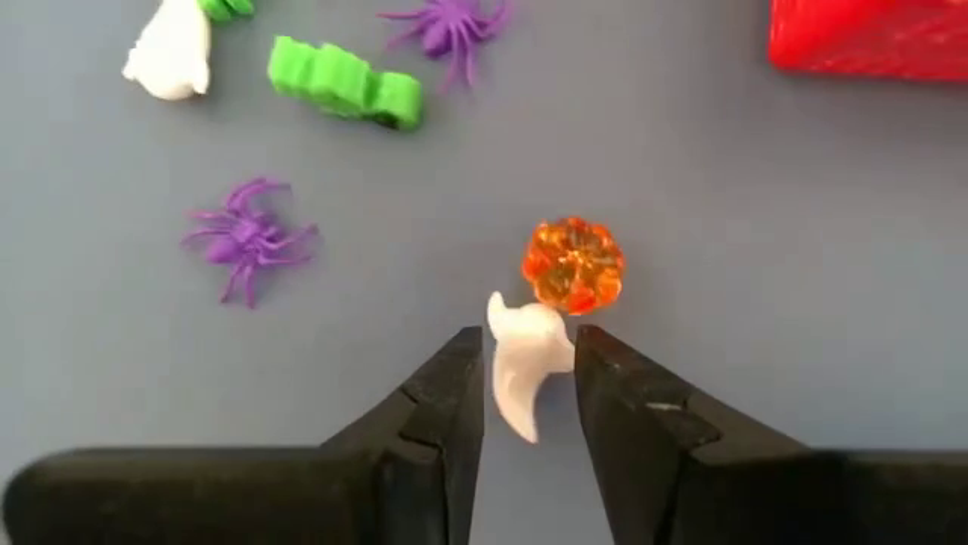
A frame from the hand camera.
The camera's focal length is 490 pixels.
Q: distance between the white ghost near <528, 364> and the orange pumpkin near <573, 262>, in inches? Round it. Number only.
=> 1
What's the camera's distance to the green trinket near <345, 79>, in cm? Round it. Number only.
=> 11
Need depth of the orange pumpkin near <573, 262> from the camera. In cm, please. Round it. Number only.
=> 11
